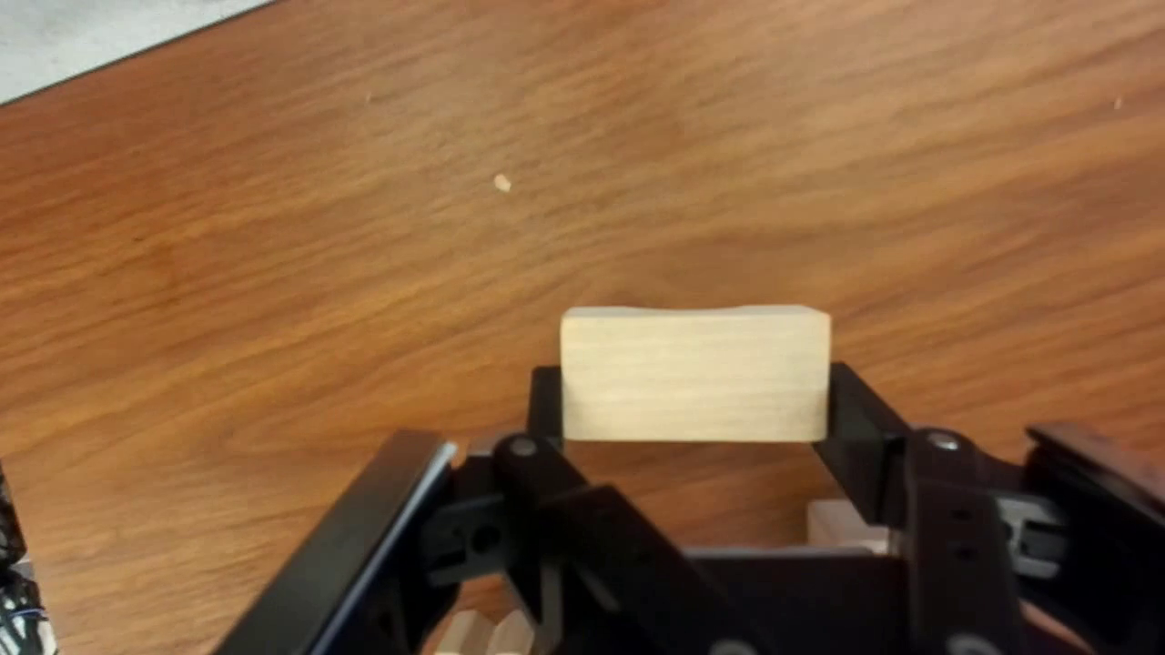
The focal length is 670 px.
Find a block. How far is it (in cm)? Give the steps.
Position in the image: (677, 374)
Endpoints: (562, 373), (827, 373)
Apparent size = 827 - 562 = 265 px
Actual size: about 6.1 cm
Distance = focal length * actual size / apparent size = 670 * 6.1 / 265 = 15.4 cm
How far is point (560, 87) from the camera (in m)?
0.198
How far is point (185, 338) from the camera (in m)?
0.217
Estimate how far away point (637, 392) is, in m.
0.158
